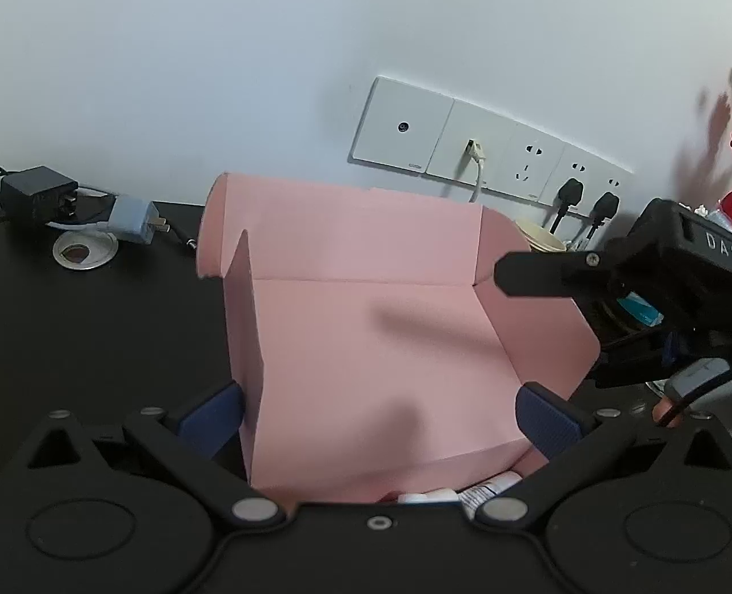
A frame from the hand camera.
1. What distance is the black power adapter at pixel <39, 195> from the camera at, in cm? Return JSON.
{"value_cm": 26.6}
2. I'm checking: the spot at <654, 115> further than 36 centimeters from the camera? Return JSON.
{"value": true}
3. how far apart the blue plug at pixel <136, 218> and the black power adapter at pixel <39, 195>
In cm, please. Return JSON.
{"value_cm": 9.6}
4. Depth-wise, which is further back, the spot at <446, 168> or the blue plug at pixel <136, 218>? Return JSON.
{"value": "spot at <446, 168>"}
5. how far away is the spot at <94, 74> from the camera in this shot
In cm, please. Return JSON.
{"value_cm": 29.1}
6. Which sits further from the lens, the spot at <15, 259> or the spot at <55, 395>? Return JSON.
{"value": "spot at <15, 259>"}
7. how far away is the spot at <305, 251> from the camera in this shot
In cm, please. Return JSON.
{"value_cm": 23.4}
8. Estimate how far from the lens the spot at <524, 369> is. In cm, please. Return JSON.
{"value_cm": 23.8}
